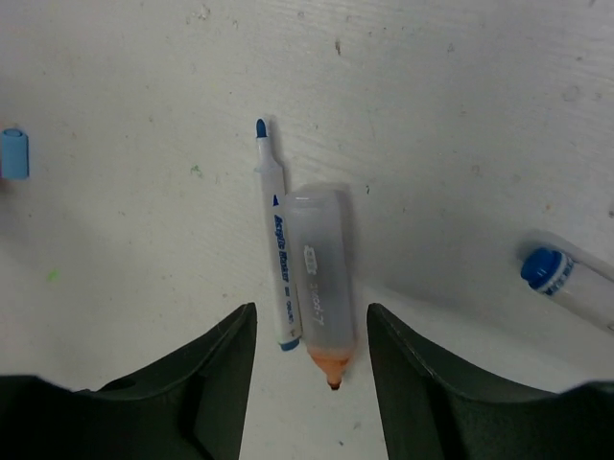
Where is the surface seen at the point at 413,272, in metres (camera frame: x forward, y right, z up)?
(0.156, 0.041, -0.015)

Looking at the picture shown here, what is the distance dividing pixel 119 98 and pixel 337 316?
15.0cm

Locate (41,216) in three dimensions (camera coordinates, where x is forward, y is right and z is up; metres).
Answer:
(0.252, -0.184, 0.013)

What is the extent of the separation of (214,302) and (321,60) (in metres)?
0.14

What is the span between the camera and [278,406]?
0.742 feet

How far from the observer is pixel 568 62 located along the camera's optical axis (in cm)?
11.0

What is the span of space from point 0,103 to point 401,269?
25.2 centimetres

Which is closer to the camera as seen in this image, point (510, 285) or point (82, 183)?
point (510, 285)

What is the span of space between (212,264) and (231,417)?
10.9 centimetres

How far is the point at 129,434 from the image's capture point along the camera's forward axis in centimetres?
5.4

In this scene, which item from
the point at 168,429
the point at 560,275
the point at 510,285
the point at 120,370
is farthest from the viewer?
the point at 120,370

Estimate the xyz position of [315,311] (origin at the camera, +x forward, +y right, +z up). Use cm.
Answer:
(16.8, 0.0, -3.4)

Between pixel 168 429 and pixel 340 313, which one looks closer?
pixel 168 429

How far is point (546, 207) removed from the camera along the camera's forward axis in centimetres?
12.7

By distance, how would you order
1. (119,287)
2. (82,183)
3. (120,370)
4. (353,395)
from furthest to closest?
1. (120,370)
2. (119,287)
3. (82,183)
4. (353,395)

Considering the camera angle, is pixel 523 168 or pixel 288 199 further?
pixel 288 199

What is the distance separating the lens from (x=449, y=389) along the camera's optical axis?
0.07m

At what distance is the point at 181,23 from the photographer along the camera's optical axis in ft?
0.51

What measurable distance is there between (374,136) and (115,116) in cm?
13.5

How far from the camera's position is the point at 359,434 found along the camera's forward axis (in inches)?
8.15

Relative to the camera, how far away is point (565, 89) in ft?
0.37

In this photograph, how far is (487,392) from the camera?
6.7cm
